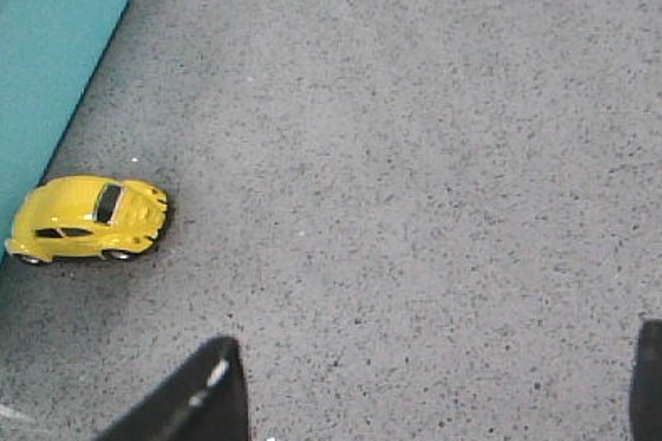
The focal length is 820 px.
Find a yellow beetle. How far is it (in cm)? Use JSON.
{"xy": [76, 217], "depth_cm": 47.1}
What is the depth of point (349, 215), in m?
0.46
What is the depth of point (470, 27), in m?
0.50
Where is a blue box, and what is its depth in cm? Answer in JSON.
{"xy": [12, 0], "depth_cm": 52.8}
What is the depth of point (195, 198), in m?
0.51
